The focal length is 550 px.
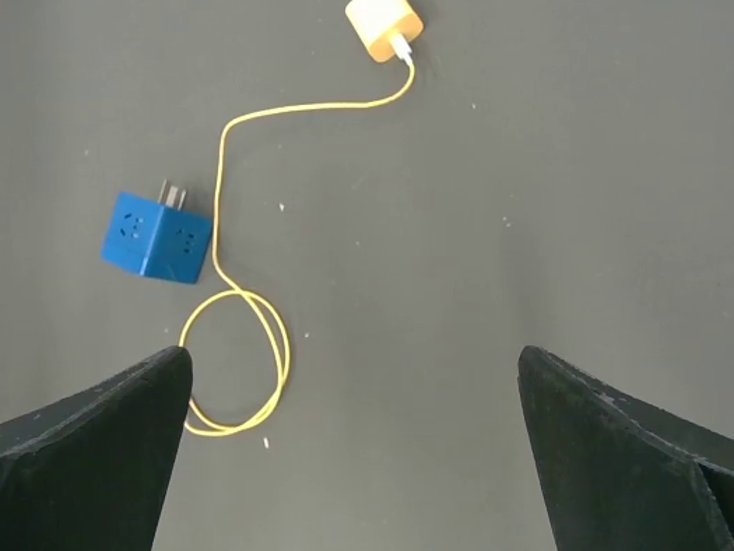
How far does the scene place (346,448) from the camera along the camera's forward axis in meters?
0.39

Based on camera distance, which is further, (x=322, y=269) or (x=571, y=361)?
(x=322, y=269)

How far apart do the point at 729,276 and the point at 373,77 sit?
0.903 ft

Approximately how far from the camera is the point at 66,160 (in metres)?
0.58

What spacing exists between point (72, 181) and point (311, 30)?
0.31m

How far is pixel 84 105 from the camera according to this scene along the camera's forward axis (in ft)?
1.91

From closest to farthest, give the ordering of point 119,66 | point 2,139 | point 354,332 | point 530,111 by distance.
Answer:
point 530,111 → point 354,332 → point 119,66 → point 2,139

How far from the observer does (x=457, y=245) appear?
373 millimetres

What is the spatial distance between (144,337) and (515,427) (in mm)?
336

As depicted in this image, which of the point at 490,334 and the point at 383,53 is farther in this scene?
the point at 383,53

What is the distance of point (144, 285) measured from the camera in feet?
1.66

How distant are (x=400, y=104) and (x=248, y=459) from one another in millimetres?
297

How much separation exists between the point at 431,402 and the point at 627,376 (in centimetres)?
12.2

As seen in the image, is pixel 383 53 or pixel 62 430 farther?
pixel 383 53

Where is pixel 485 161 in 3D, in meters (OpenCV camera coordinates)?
(0.080, -0.077, 0.371)

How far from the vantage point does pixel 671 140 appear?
1.052 ft

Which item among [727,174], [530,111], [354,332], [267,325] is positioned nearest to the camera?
[727,174]

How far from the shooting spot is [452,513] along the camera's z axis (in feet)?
1.15

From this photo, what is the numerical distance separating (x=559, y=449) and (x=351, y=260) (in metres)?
0.30

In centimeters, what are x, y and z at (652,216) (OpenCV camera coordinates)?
(16.8, -3.5, 32.0)

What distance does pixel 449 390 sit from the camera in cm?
36.2

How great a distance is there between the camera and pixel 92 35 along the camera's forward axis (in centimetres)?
59.1

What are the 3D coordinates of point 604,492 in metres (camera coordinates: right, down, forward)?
(0.042, 0.039, 0.096)
